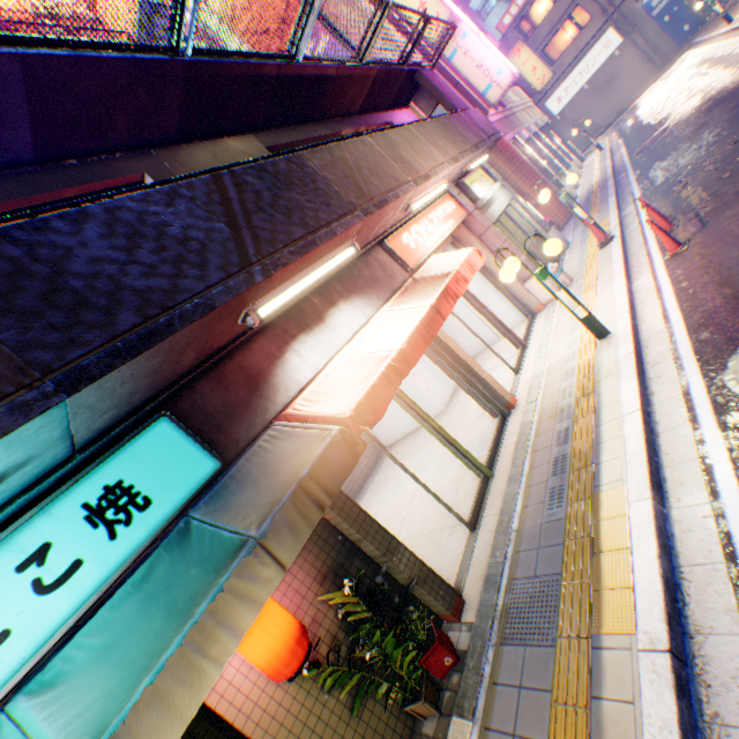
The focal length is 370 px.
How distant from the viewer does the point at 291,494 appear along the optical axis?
9.59ft

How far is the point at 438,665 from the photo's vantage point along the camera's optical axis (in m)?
3.92

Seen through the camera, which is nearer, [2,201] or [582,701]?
[582,701]

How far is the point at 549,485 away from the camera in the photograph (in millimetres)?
4891

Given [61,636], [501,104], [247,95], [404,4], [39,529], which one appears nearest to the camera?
[61,636]

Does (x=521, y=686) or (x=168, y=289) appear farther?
(x=521, y=686)

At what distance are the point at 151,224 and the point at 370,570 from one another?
170 inches

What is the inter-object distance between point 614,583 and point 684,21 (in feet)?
143

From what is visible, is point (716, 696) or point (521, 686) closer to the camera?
point (716, 696)

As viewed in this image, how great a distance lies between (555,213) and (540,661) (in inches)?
665

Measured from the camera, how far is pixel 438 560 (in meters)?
5.64

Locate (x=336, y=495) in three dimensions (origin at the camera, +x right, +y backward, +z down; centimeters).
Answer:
(-38, -431, 148)

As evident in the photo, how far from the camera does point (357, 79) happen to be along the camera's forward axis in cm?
863

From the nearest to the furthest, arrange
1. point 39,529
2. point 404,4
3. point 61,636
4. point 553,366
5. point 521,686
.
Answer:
point 61,636 → point 39,529 → point 521,686 → point 553,366 → point 404,4

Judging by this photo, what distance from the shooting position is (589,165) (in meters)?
22.6

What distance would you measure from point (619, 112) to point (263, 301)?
40319mm

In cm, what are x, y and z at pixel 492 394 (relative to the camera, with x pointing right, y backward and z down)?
(240, -721, 48)

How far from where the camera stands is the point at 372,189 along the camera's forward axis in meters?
5.49

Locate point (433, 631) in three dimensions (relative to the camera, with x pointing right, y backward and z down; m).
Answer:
(0.70, -4.02, 2.85)

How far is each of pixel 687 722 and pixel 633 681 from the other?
322 millimetres

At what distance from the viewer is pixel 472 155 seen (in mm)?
9344

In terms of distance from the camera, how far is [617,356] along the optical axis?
5.79m

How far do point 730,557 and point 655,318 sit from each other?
14.2 ft
